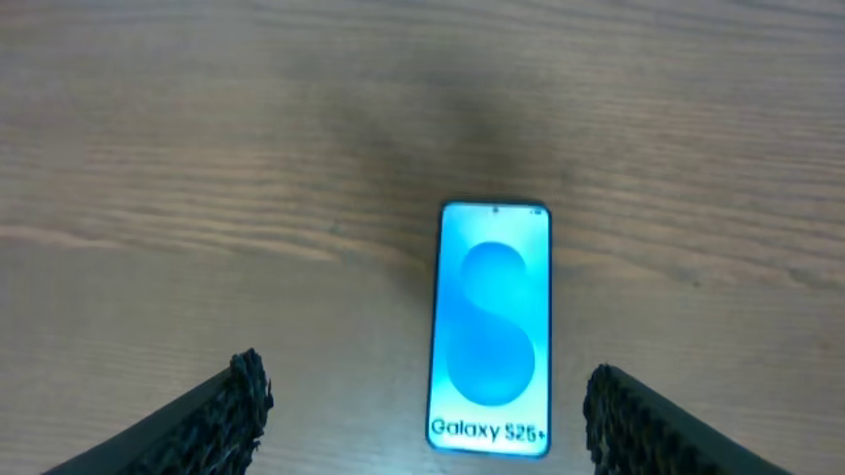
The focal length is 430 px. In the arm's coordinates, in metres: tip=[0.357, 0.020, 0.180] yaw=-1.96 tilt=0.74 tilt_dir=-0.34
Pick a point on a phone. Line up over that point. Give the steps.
Phone: at (489, 417)
Going straight down, the gripper lands at: (435, 373)
Offset right in the image: about 0.033 m
Offset up in the image: about -0.026 m
Image right, in the arm's axes = (cos(yaw), sin(yaw)) = (cos(-1.96), sin(-1.96)) = (-0.379, -0.925)
Image up, in the arm's axes = (-sin(yaw), cos(yaw)) = (0.925, -0.379)
Move = offset right * image right + offset up * image up = 0.033 * (-0.379, -0.925) + (-0.026) * (0.925, -0.379) = (-0.037, -0.021) m
Target = tip + move = (0.357, 0.020) + (-0.037, -0.021) = (0.320, -0.001) m
Distance to move = sqrt((-0.037)^2 + (-0.021)^2) = 0.043 m
Lined up to begin with (within 0.02 m)? 0.043 >= 0.02, so no
